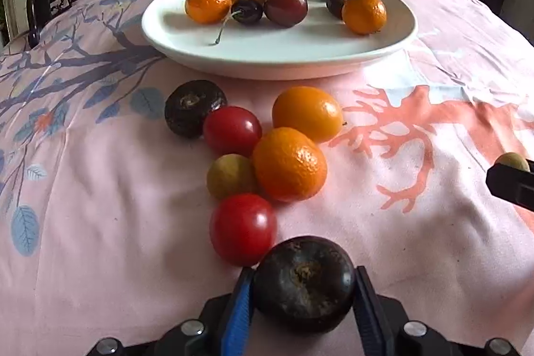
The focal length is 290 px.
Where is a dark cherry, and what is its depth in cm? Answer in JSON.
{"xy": [284, 5], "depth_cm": 21.5}
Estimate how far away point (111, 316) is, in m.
0.113
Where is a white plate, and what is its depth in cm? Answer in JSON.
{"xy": [319, 47], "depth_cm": 22.3}
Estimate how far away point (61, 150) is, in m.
0.160
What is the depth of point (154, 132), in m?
0.172
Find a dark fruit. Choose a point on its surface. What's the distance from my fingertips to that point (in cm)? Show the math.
Where the fingertips would meet: at (301, 274), depth: about 13.1 cm
Dark fruit: at (303, 286), depth: about 10.5 cm
Ahead = object depth - fingertip depth = 10.5 - 13.1 = -2.6 cm
Right of the fingertips: about 0.1 cm
Down from the fingertips: about -0.2 cm
Distance = sqrt(ahead^2 + right^2 + down^2) = sqrt((-2.6)^2 + 0.1^2 + (-0.2)^2) = 2.6 cm
